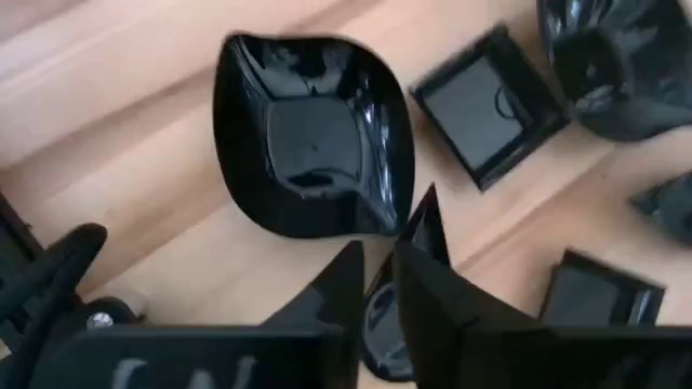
Is the spot at [384, 206] farther from the camera than the spot at [621, 206]?
Nope

Please compute the straight-line distance between the spot at [162, 16] and the spot at [8, 233]. Give it in cm. Just the number.
11.9

Estimate the camera's range to the spot at [474, 244]. Give it in cm. Just the number.
18.9

The spot at [570, 271]: more than 29 cm from the lens or not?
Nope

Can you tell if the spot at [8, 233] is more than 31 cm away from the camera?
Nope

I need to know: is the spot at [162, 16] over 9.7 cm from the camera?
Yep

